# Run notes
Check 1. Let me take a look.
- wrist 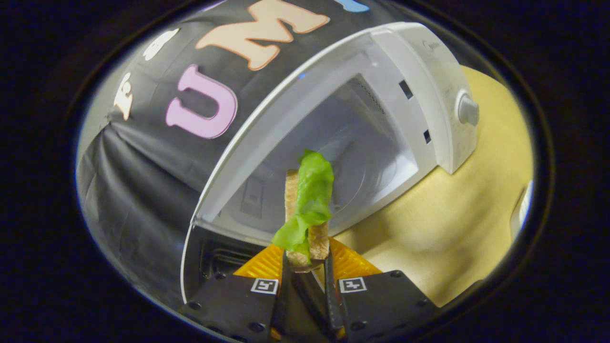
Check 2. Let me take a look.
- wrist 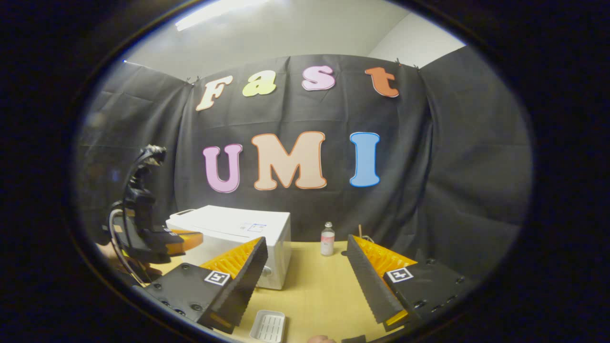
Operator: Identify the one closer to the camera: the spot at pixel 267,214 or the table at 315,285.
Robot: The table at 315,285.
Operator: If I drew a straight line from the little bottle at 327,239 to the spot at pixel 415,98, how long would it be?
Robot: 0.996 metres.
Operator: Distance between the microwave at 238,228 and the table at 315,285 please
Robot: 0.354 metres.
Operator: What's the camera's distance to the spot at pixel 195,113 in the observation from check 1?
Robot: 0.411 metres.
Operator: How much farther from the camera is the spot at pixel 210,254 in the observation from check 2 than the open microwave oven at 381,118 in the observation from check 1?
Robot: 0.190 metres.
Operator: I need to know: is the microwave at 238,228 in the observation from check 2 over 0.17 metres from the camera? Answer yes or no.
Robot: Yes.
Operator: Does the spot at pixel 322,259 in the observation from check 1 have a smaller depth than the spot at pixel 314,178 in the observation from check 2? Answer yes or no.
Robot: Yes.
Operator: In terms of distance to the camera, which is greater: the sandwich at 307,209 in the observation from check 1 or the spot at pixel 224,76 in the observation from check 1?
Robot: The spot at pixel 224,76 in the observation from check 1.
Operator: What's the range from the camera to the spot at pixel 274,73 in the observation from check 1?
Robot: 0.373 metres.
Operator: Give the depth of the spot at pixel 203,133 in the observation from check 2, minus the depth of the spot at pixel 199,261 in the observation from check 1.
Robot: 0.674 metres.
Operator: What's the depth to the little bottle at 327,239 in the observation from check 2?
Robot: 0.619 metres.
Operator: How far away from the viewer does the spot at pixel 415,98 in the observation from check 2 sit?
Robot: 0.618 metres.
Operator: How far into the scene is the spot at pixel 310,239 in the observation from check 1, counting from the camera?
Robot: 0.106 metres.
